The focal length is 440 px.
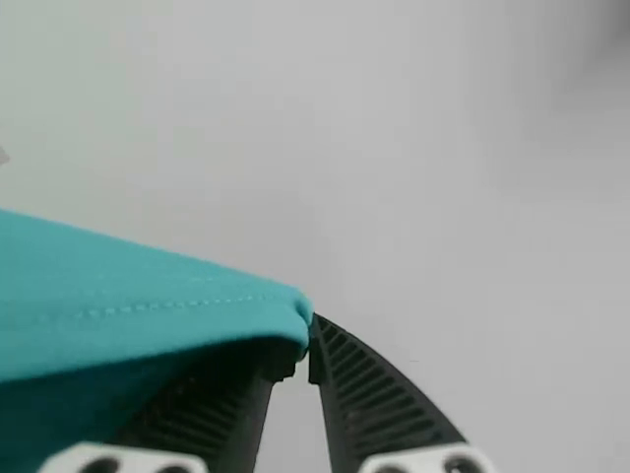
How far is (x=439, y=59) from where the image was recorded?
330 mm

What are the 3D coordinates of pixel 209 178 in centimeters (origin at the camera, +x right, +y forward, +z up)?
(-7.6, 29.2, 3.8)

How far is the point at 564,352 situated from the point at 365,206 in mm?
202

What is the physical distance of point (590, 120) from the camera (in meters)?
0.357

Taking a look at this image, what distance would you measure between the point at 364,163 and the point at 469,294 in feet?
0.418

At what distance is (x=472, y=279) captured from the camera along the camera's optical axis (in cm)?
33.8

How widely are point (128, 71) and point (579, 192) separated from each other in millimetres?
342

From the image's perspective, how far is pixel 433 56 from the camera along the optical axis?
1.080 feet

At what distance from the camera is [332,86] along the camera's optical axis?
0.312 metres

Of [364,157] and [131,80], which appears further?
[364,157]

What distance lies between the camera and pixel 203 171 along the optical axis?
0.956ft

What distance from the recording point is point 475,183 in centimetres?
33.8

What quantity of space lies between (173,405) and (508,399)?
0.324 metres

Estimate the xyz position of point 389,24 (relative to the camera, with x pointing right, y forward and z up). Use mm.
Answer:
(47, 321, 153)

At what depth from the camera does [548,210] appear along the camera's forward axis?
35.1 centimetres

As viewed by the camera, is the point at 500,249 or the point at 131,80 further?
the point at 500,249

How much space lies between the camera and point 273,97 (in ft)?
0.990

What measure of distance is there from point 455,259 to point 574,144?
13.6cm

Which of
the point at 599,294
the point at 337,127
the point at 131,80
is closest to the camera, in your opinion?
the point at 131,80

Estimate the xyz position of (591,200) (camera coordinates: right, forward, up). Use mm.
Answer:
(214, 358, 29)

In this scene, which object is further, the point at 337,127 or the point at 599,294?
the point at 599,294

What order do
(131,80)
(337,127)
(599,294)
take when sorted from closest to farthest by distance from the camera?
(131,80) → (337,127) → (599,294)

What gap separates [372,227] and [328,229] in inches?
1.30
